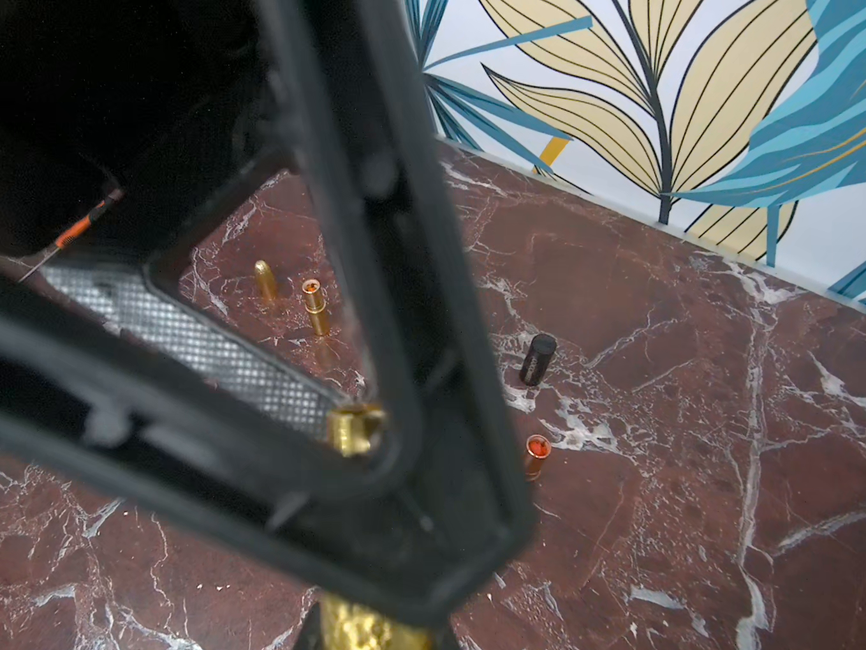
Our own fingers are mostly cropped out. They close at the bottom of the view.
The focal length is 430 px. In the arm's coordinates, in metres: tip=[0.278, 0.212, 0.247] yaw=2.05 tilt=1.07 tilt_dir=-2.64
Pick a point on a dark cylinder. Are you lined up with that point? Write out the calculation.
Dark cylinder: pixel (542, 347)
Going straight down, the gripper lands at: (374, 623)
Gap right in the picture ~ 0.131 m
Gap up in the picture ~ 0.213 m
Picture right, in the arm's axes = (cos(yaw), sin(yaw)) = (cos(2.05), sin(2.05)) = (-0.461, 0.887)
Picture up, in the arm's axes = (-sin(yaw), cos(yaw)) = (-0.887, -0.461)
Move = gap right * picture right + gap up * picture up = 0.131 * (-0.461, 0.887) + 0.213 * (-0.887, -0.461) = (-0.249, 0.018) m
New position = tip + move = (0.278, 0.212) + (-0.249, 0.018) = (0.029, 0.230) m
Length of the move = sqrt((-0.249)**2 + 0.018**2) = 0.250 m
Lined up (within 0.02 m)? 0.250 >= 0.02, so no
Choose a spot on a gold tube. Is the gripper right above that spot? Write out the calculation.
Gold tube: pixel (312, 291)
Going straight down, the gripper lands at: (374, 623)
Gap right in the picture ~ -0.066 m
Gap up in the picture ~ 0.273 m
Picture right, in the arm's axes = (cos(yaw), sin(yaw)) = (cos(2.05), sin(2.05)) = (-0.461, 0.887)
Picture up, in the arm's axes = (-sin(yaw), cos(yaw)) = (-0.887, -0.461)
Move = gap right * picture right + gap up * picture up = -0.066 * (-0.461, 0.887) + 0.273 * (-0.887, -0.461) = (-0.212, -0.184) m
New position = tip + move = (0.278, 0.212) + (-0.212, -0.184) = (0.066, 0.028) m
Length of the move = sqrt((-0.212)**2 + (-0.184)**2) = 0.281 m
Lined up (within 0.02 m)? 0.281 >= 0.02, so no
